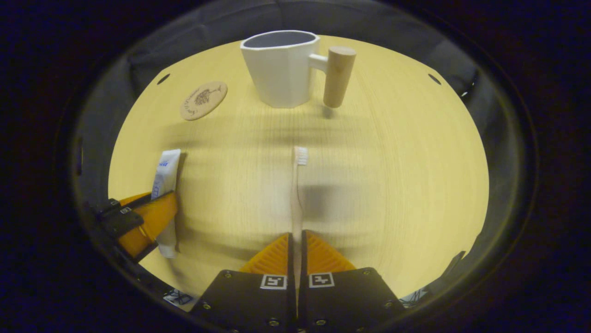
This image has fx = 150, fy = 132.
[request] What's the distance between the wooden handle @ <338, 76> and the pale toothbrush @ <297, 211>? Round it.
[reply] Roughly 15 centimeters.
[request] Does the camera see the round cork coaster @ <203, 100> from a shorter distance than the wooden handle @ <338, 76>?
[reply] Nope.
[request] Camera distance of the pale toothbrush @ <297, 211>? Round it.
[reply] Roughly 15 centimeters.
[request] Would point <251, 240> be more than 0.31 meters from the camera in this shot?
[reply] Nope.
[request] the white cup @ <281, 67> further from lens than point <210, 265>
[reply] Nope.
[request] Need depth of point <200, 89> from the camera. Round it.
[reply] Roughly 20 centimeters.
